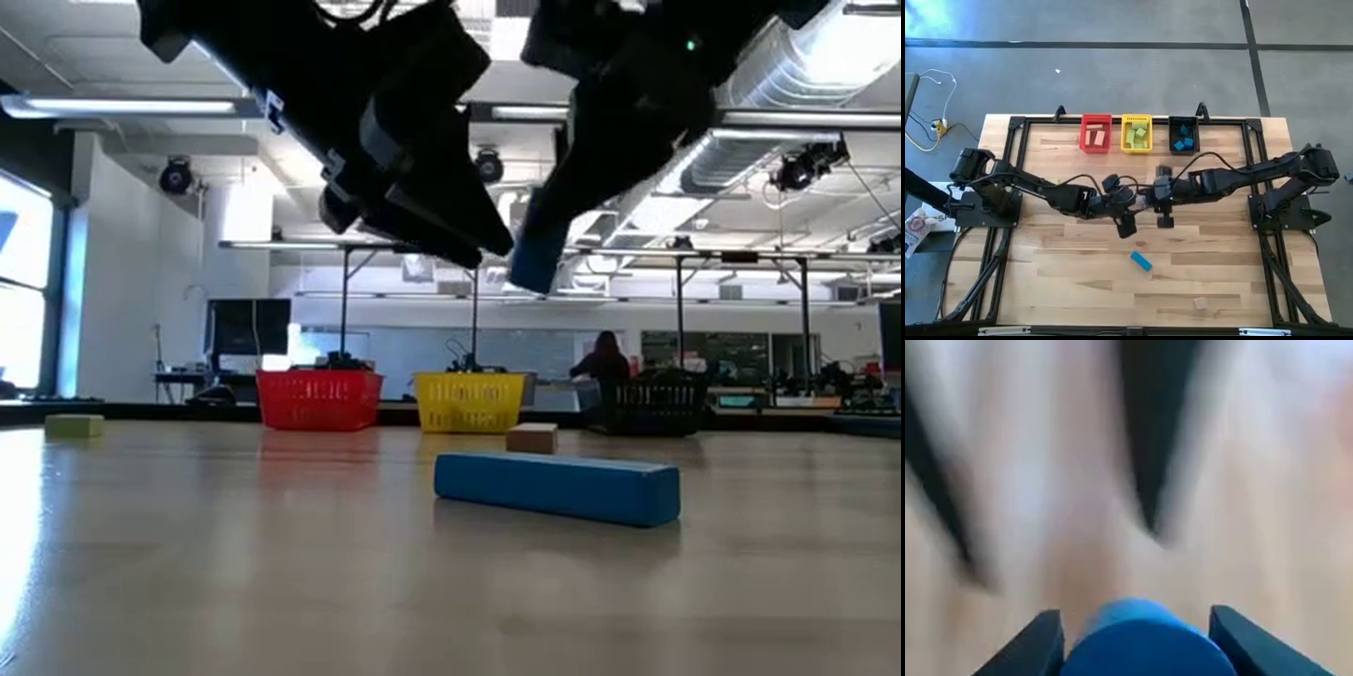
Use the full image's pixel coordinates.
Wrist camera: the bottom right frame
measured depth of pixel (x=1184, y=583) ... 26.6 cm.
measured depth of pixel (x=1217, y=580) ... 27.2 cm.
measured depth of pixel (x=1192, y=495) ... 28.9 cm.
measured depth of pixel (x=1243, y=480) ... 30.4 cm.
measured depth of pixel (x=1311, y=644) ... 27.4 cm.
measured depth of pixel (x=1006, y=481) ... 25.8 cm.
